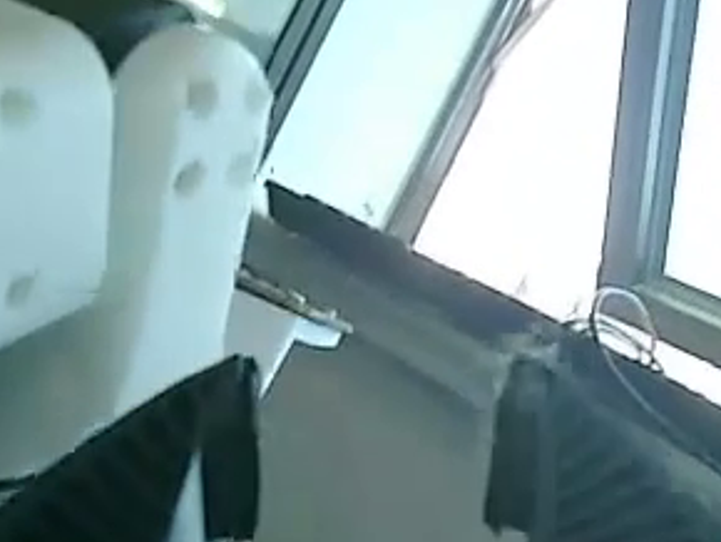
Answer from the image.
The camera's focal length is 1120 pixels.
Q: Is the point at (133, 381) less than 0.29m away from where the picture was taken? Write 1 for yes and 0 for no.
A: 1
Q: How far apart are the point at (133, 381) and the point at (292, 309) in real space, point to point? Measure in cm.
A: 7.4
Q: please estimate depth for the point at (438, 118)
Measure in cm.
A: 93.8
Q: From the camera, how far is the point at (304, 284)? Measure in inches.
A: 26.3
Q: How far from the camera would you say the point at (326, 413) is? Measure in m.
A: 0.669
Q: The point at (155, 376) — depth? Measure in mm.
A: 154
